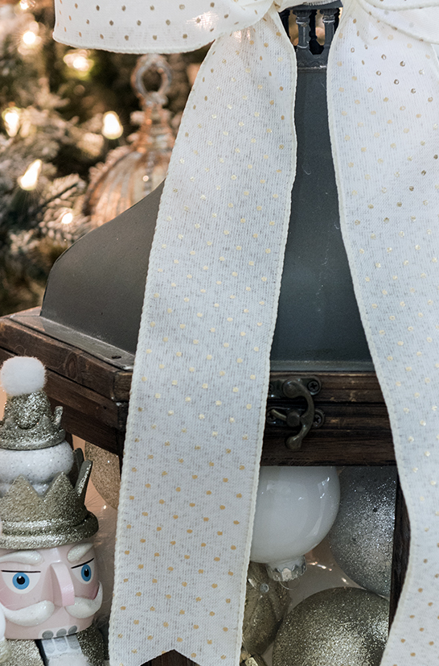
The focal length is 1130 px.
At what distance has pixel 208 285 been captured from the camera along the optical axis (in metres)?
0.65

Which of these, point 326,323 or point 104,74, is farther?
point 104,74

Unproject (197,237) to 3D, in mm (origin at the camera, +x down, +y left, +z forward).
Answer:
(-55, 13, 667)

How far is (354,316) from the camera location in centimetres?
66

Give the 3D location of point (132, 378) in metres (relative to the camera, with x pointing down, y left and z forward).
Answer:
(0.03, 0.05, 0.65)

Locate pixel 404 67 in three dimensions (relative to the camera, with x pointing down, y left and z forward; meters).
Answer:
(-0.16, -0.11, 0.68)

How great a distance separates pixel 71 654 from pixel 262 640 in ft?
0.41

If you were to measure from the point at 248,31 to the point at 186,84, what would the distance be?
2.11ft

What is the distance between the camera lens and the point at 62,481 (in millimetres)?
716

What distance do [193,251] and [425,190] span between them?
0.46 feet

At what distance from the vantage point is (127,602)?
2.21ft

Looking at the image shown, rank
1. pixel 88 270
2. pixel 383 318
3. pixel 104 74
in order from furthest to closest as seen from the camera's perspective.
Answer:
pixel 104 74, pixel 88 270, pixel 383 318

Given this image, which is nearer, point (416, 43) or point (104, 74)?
point (416, 43)

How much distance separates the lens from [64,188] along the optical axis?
118 centimetres

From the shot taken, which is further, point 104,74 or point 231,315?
point 104,74

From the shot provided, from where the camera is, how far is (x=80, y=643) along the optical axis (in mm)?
737

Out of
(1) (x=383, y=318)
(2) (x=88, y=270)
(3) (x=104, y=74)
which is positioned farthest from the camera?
(3) (x=104, y=74)

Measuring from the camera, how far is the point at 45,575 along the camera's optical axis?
712 mm

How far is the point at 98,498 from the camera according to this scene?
2.62 feet

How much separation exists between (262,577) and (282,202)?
0.81 feet

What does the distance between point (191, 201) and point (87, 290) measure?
11 cm

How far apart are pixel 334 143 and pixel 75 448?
0.89 ft

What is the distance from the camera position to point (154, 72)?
46.7 inches
